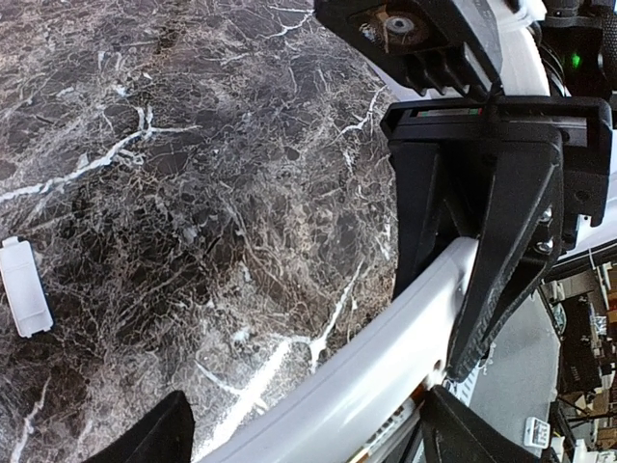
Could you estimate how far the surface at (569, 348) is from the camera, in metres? About 2.473 m.
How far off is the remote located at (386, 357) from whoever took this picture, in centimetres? I'd say 7.7 cm.
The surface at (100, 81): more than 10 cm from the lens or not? yes
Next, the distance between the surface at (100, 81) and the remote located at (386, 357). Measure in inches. Straight line: 11.1 in.
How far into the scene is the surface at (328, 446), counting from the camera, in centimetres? Somewhere near 6.3 cm.
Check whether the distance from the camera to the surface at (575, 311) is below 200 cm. no
